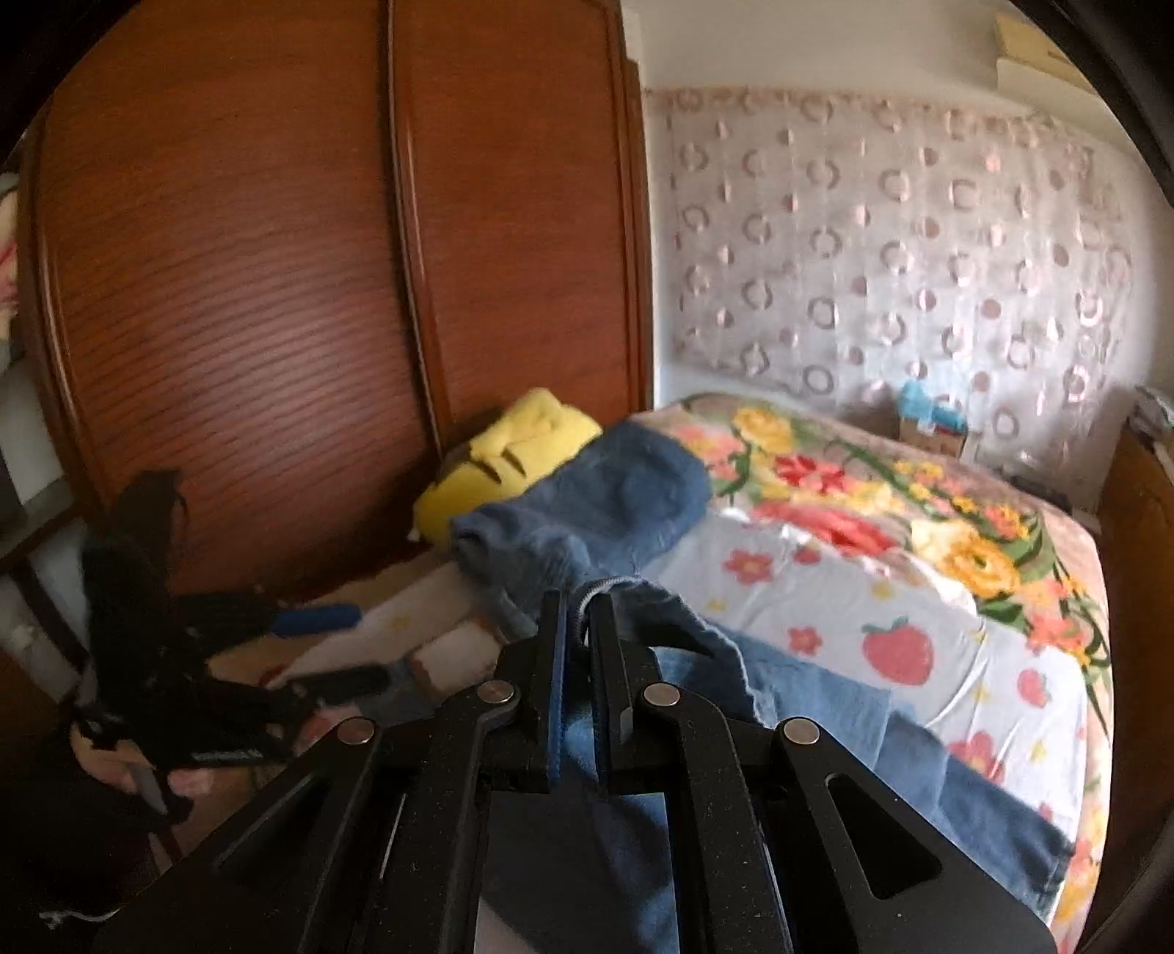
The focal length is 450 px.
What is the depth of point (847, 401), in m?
1.728
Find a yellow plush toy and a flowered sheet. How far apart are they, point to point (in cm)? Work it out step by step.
Yellow plush toy: at (540, 432), depth ≈ 78.0 cm
Flowered sheet: at (923, 521), depth ≈ 83.4 cm
Gap in the image plane ≈ 91.0 cm
Depth gap = 83.4 - 78.0 = 5.4 cm
Straight-line distance = √(gap in the image plane² + depth gap²) = √(91.0² + 5.4²) = 91.2 cm
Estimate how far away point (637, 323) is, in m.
1.295
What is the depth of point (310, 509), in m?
0.766
